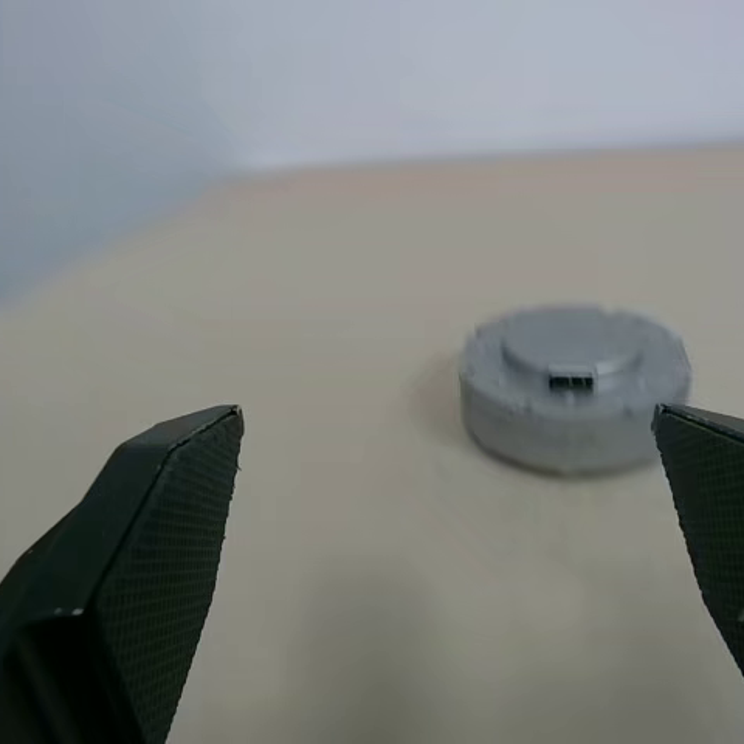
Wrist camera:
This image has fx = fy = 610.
A straight line from the smooth silver lid to the motor housing would be 3.4 centimetres long.
The smooth silver lid is at a depth of 20.9 centimetres.
The physical width of the motor housing comes out to 7.4 centimetres.
The motor housing sits 18.8 centimetres from the camera.
